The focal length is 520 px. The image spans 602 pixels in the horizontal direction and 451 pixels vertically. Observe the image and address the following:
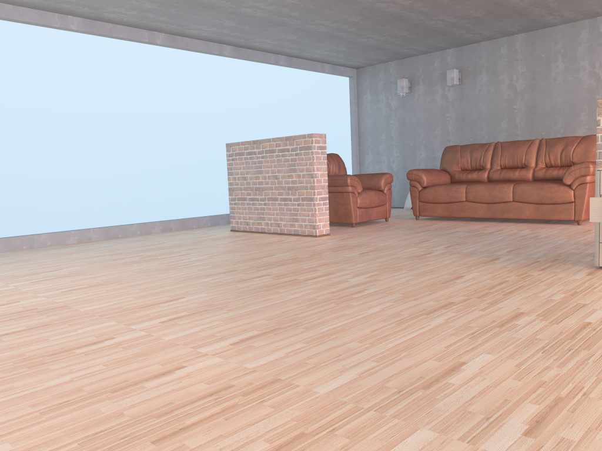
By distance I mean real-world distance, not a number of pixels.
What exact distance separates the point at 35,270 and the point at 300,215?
8.36ft

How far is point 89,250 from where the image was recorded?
5.09 metres

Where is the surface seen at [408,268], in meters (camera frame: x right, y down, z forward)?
(0.71, 0.29, 3.44)

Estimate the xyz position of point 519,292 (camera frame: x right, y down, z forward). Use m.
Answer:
(1.12, 0.34, 2.67)

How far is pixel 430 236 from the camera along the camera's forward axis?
5.00m

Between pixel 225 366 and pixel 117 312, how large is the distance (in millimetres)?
1052

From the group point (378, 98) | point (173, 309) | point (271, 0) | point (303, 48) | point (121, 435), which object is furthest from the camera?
point (378, 98)

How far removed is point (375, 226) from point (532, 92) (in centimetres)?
316

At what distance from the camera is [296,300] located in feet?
8.87

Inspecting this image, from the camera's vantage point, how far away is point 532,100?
725 cm

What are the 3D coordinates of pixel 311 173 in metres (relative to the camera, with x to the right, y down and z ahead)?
(0.11, -0.53, 5.31)

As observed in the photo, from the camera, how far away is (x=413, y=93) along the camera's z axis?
27.9 ft

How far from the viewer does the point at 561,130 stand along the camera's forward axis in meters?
7.02

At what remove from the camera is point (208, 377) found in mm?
1704

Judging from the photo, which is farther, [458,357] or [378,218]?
[378,218]

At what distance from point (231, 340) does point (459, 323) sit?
94cm

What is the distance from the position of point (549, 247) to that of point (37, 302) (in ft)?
11.8

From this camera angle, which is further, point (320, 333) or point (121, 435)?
point (320, 333)

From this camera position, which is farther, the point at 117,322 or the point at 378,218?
the point at 378,218

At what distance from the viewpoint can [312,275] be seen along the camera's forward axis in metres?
3.34

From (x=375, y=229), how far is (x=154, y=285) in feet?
10.2

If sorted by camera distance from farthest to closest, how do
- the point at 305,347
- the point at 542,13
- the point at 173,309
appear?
1. the point at 542,13
2. the point at 173,309
3. the point at 305,347

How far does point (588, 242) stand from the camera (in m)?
4.24
